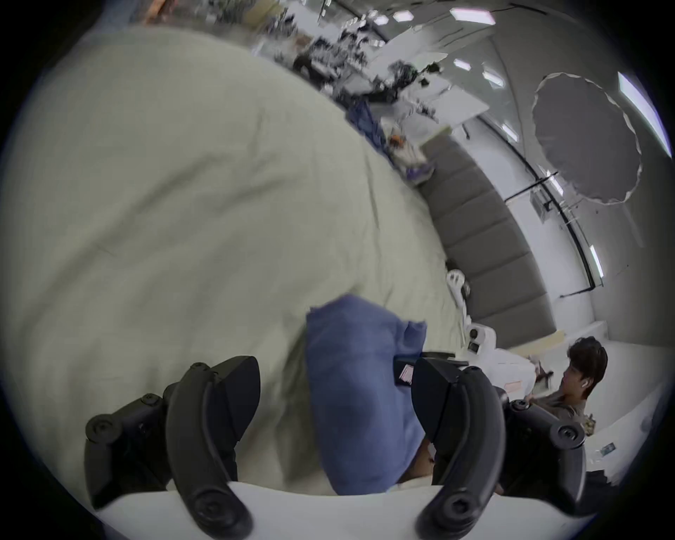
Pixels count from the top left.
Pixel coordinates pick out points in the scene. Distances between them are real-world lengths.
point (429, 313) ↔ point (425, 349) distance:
3.9 in
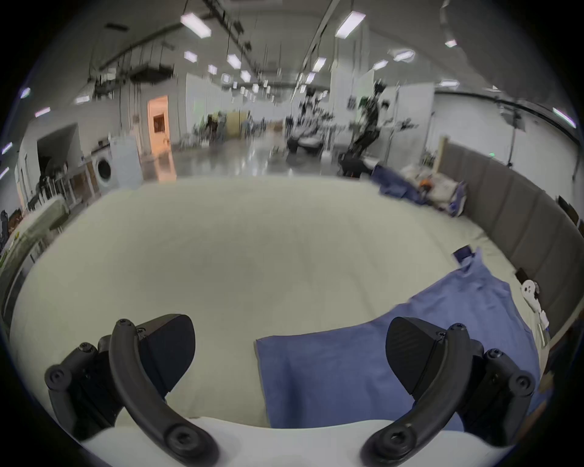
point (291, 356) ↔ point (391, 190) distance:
26.0 in
